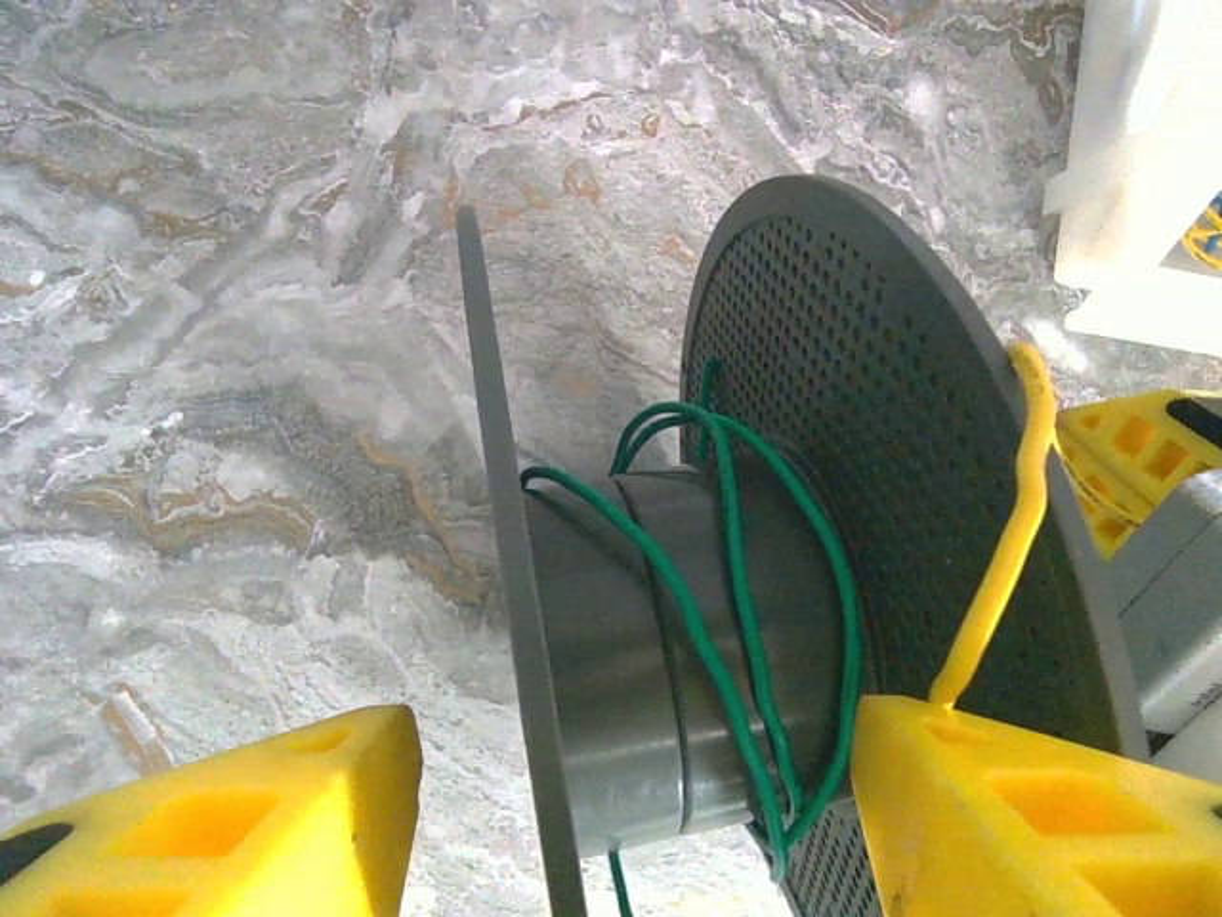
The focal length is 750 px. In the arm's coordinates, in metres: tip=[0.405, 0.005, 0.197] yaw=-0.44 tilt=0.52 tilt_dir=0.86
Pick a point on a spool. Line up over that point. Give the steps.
Spool: at (650, 633)
Spot straight below the gripper: (596, 668)
Gap right in the picture ≈ 0.010 m
Gap up in the picture ≈ 0.006 m
Picture right, in the arm's axes = (cos(yaw), sin(yaw)) = (cos(-0.44), sin(-0.44)) = (0.905, -0.426)
Picture up, in the arm's axes = (-sin(yaw), cos(yaw)) = (0.426, 0.905)
Move = gap right × picture right + gap up × picture up = 0.010 × (0.905, -0.426) + 0.006 × (0.426, 0.905) = (0.012, 0.001) m
New position = tip + move = (0.405, 0.005) + (0.012, 0.001) = (0.417, 0.006) m
Length of the move = √(0.012² + 0.001²) = 0.012 m
Lined up before the move (within 0.02 m)? 0.012 < 0.02, so yes
